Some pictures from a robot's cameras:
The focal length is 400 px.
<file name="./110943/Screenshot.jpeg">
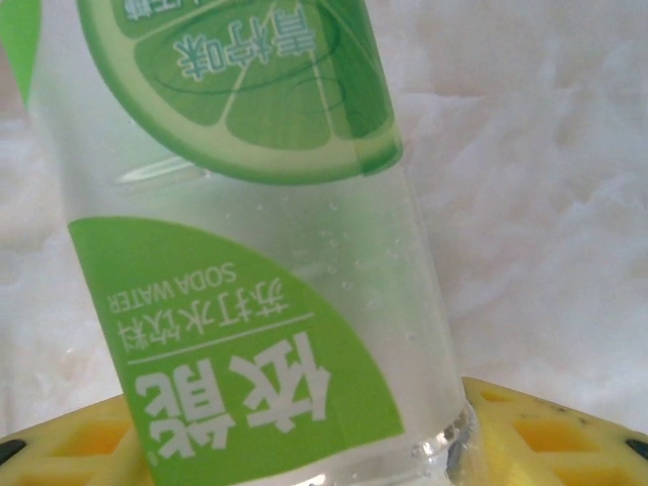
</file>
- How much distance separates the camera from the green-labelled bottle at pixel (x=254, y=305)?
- Somewhere near 0.058 meters.
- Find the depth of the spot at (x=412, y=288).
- It's about 0.064 meters away.
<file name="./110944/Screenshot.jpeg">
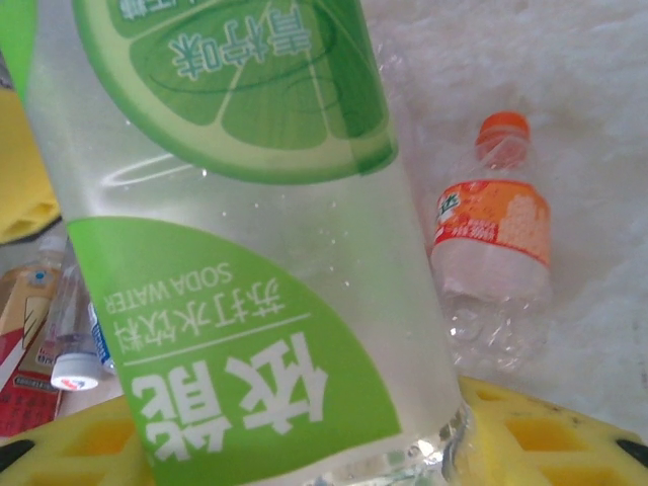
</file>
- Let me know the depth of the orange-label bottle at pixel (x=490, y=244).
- That's 0.185 meters.
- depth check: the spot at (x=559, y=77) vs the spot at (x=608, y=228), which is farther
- The spot at (x=559, y=77) is further.
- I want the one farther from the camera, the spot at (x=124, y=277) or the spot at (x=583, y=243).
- It's the spot at (x=583, y=243).
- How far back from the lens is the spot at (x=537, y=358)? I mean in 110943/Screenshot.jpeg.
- It's roughly 0.119 meters from the lens.
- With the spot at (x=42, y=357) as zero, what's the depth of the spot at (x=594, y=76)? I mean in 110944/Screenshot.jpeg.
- Just about -0.046 meters.
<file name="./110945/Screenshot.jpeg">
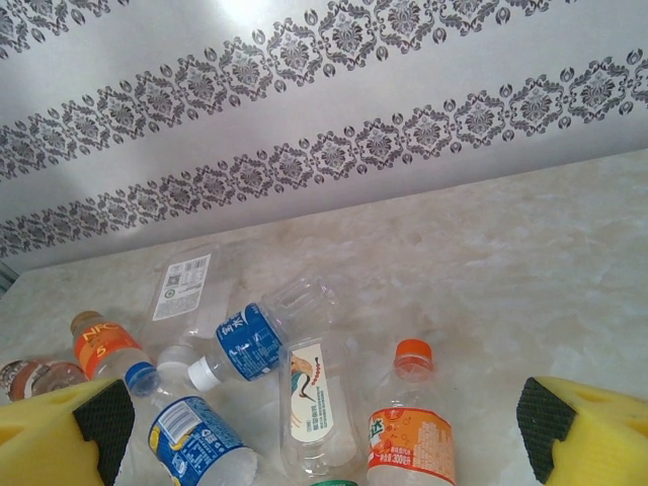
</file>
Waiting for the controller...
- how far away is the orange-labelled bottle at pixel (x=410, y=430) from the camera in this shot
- It's 0.263 meters away.
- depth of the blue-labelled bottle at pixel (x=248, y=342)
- Somewhere near 0.362 meters.
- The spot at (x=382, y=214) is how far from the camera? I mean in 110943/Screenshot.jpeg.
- 0.062 meters or so.
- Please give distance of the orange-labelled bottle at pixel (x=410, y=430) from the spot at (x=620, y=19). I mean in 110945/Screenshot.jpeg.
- It's about 0.418 meters.
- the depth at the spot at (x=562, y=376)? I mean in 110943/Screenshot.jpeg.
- Close to 0.119 meters.
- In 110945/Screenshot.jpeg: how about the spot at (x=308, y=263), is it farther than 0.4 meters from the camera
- yes
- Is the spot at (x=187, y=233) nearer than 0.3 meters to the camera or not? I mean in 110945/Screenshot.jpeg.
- no
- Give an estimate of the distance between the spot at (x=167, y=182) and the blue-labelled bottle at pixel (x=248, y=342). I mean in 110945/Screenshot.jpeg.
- Estimated: 0.316 meters.
